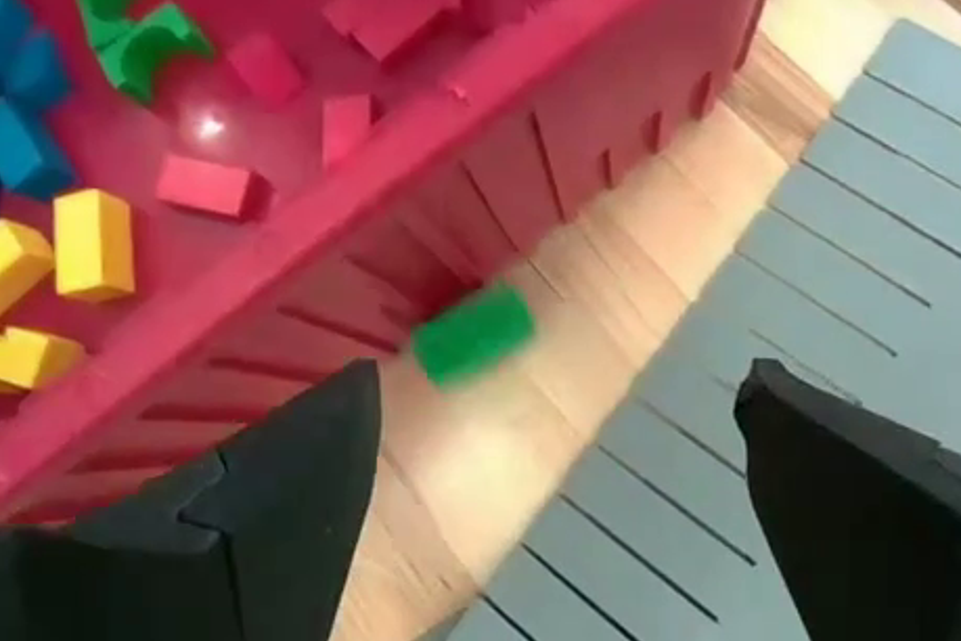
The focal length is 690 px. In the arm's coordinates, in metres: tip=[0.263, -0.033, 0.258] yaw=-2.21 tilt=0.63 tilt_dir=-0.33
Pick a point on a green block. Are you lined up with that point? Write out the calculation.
Green block: pixel (480, 332)
Spot straight below the gripper: (634, 427)
Error right in the image: about -0.078 m
Error up in the image: about 0.050 m
Image right, in the arm's axes = (cos(yaw), sin(yaw)) = (cos(-2.21), sin(-2.21)) = (-0.597, -0.803)
Image up, in the arm's axes = (-sin(yaw), cos(yaw)) = (0.803, -0.597)
Move = error right * image right + error up * image up = -0.078 * (-0.597, -0.803) + 0.050 * (0.803, -0.597) = (0.087, 0.033) m
Goal = tip + move = (0.263, -0.033) + (0.087, 0.033) = (0.350, 0.000) m
Length of the move = sqrt(0.087^2 + 0.033^2) = 0.093 m
Lined up (within 0.02 m)? 0.093 >= 0.02, so no
